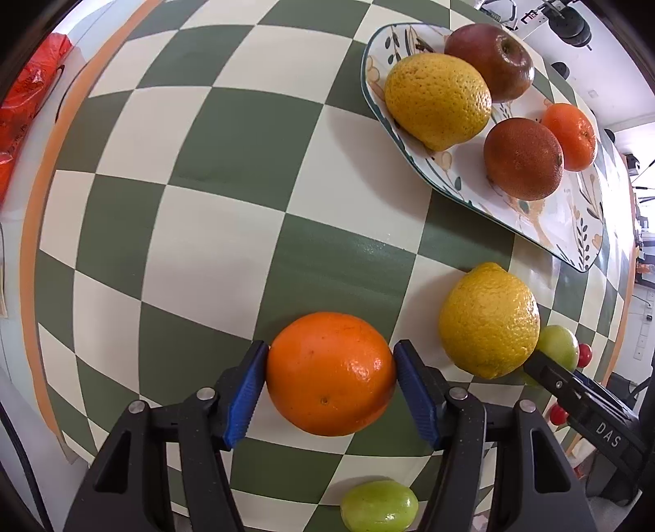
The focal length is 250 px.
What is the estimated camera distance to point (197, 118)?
0.415 ft

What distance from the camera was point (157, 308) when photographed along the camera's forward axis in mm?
135

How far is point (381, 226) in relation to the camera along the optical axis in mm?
146

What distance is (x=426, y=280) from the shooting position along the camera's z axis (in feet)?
0.499

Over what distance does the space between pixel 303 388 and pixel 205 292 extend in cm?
8.6

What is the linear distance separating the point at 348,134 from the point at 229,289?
0.394 ft

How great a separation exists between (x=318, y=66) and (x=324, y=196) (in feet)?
0.341

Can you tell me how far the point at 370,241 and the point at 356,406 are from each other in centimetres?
9.2

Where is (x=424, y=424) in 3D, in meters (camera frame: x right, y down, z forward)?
(0.032, 0.050, 0.070)

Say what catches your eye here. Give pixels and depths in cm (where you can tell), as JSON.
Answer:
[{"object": "small orange", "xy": [568, 135]}, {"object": "dark apple", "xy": [490, 61]}, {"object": "yellow citrus", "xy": [438, 100], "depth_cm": 9.4}, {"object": "small green fruit", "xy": [379, 505]}]

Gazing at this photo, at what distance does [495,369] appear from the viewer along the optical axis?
114 millimetres

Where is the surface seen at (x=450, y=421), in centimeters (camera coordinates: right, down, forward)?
(3.8, 4.5, 6.3)

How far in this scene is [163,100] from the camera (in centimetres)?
12.1

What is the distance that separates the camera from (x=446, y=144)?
0.396 feet

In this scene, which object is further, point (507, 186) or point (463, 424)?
point (507, 186)

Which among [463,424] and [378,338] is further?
[378,338]

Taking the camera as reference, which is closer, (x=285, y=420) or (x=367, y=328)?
(x=367, y=328)

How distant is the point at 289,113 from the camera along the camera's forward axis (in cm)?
13.4
